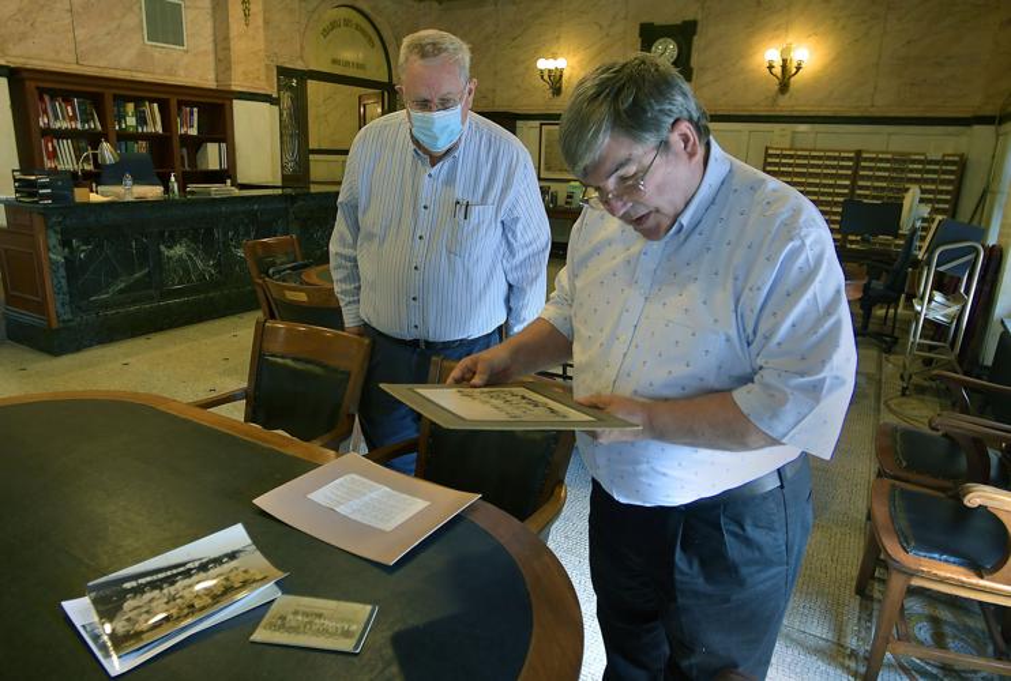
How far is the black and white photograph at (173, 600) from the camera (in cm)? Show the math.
Edges: (103, 644), (284, 573)
Physical size ≈ 29.5 cm
Size in the image = √((284 − 103)² + (644 − 573)²) = 194 px
Focal length ≈ 650 px
Depth = focal length × physical size / size in the image = 650 × 29.5 / 194 = 98.8 cm
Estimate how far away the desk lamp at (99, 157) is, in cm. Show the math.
Edges: (79, 170), (114, 147)
Physical size ≈ 35.8 cm
Size in the image = √((114 − 79)² + (170 − 147)²) = 42 px
Depth = focal length × physical size / size in the image = 650 × 35.8 / 42 = 554.0 cm
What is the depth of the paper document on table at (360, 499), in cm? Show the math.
Edges: (307, 496), (428, 504)
Physical size ≈ 23.5 cm
Size in the image = √((428 − 307)² + (504 − 496)²) = 121 px
Depth = focal length × physical size / size in the image = 650 × 23.5 / 121 = 126.2 cm
